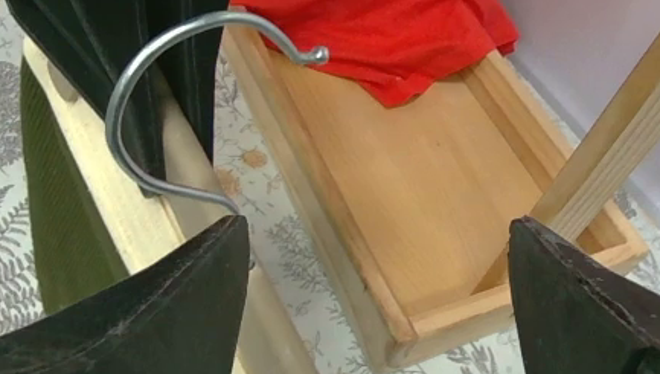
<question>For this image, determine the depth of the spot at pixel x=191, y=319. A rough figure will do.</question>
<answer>around 4 inches</answer>
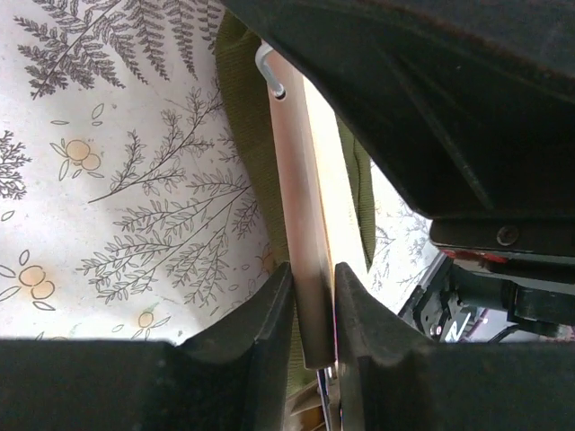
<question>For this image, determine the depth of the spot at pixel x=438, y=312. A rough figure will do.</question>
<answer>around 17 inches</answer>
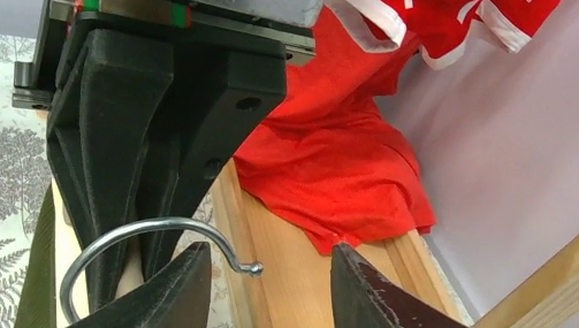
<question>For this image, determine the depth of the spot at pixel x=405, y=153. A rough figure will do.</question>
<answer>around 27 inches</answer>
